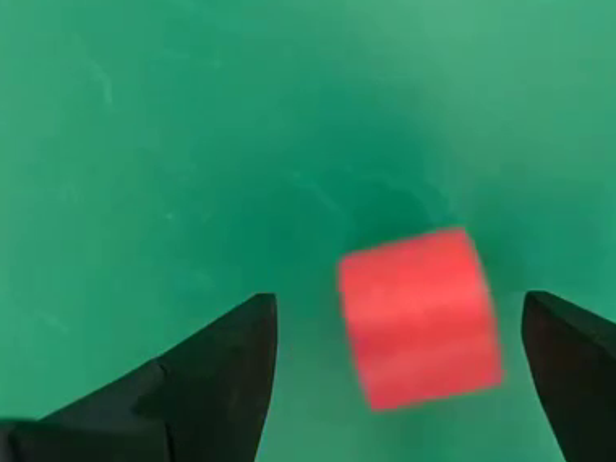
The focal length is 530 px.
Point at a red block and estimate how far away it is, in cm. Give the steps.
Pixel: (419, 318)
Opposite edges: (401, 241), (438, 397)
Apparent size = sqrt((438 - 401)^2 + (397 - 241)^2) = 160 px
True size ≈ 2.8 cm
Distance = focal length * true size / apparent size = 530 * 2.8 / 160 = 9.3 cm
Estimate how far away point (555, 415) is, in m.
0.092
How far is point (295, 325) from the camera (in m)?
0.118
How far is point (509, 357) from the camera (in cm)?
11.9
